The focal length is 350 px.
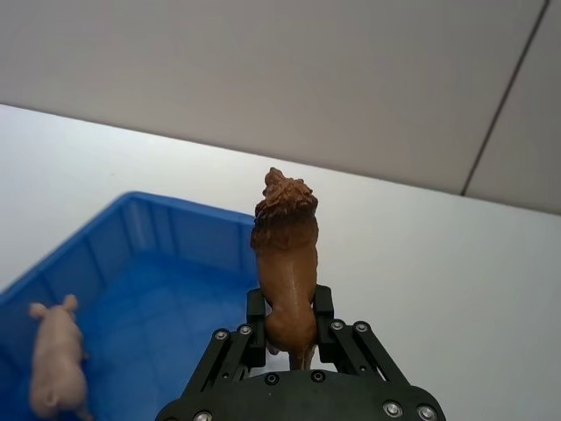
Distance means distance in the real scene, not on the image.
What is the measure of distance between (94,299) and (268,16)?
39.4 cm

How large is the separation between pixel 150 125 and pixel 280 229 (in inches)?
20.38

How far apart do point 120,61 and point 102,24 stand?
5.6cm

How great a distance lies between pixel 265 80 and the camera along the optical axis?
49.8 cm

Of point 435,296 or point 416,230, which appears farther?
point 416,230

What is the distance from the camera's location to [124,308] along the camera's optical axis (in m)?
0.313

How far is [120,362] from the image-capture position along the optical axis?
273 mm

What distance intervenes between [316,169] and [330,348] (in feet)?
1.344

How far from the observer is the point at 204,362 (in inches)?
5.08

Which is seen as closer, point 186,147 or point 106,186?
point 106,186

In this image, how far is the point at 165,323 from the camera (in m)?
0.306

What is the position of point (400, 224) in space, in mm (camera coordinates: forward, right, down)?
(441, 155, 17)

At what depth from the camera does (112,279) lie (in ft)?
1.099

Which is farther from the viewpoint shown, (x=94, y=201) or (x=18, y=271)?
(x=94, y=201)

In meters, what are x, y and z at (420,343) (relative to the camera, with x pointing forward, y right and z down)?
(0.312, 0.128, 0.121)

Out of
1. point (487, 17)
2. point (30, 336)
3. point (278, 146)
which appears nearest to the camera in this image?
point (30, 336)

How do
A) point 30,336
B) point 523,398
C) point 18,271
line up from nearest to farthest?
point 30,336
point 523,398
point 18,271

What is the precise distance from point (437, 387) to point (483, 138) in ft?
1.081

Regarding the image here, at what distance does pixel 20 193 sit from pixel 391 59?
0.509m

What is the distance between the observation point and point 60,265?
0.892 ft

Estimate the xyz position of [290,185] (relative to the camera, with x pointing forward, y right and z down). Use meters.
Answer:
(0.164, 0.005, -0.012)

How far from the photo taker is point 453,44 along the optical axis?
0.404 meters

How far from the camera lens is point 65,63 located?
0.576 m
